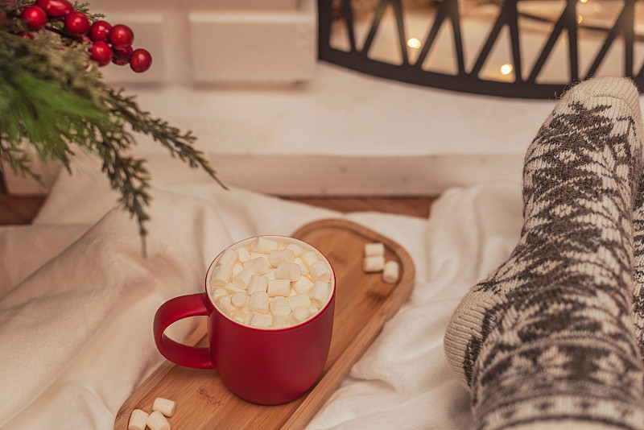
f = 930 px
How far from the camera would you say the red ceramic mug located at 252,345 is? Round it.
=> 61 centimetres
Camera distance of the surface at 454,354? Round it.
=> 62 centimetres
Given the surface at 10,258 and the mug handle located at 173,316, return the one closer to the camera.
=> The mug handle located at 173,316
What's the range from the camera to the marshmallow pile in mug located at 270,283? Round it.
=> 62 centimetres
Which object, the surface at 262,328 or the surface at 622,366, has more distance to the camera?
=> The surface at 262,328
